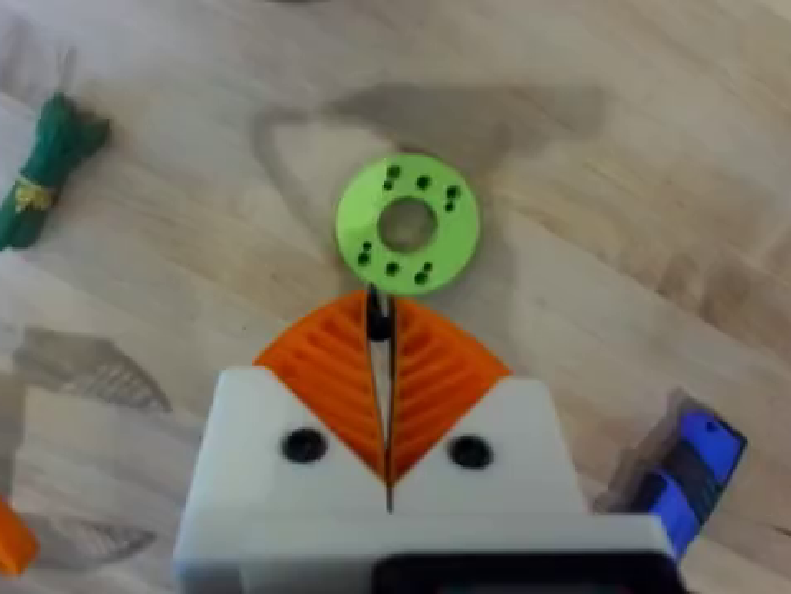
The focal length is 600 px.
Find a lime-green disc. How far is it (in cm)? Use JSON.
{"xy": [406, 179], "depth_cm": 36.4}
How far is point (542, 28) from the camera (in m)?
0.367
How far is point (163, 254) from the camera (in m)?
0.389
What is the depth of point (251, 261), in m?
0.392
